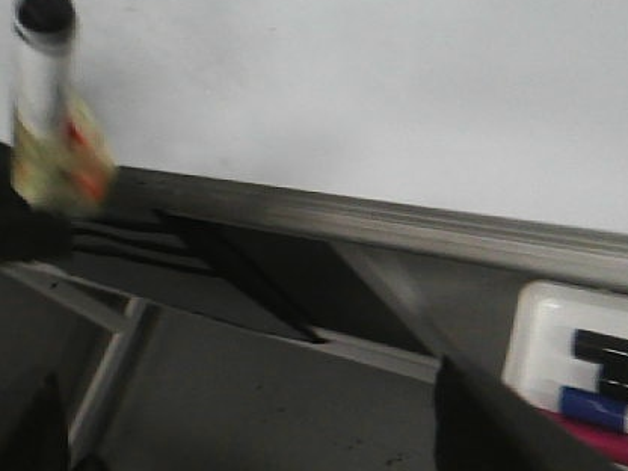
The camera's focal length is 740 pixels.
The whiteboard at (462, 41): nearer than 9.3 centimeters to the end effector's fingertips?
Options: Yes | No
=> No
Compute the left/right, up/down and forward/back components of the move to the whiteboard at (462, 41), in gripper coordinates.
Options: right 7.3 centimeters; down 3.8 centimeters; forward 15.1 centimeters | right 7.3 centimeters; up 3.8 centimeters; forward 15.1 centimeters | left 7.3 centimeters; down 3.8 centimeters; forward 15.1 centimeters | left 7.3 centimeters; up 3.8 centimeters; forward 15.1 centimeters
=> right 7.3 centimeters; up 3.8 centimeters; forward 15.1 centimeters
